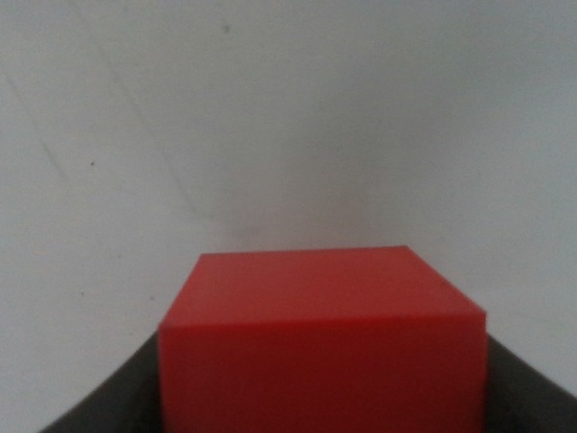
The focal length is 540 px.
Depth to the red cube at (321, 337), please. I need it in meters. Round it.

Roughly 0.10 meters from the viewpoint.

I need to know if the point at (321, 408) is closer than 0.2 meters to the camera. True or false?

true

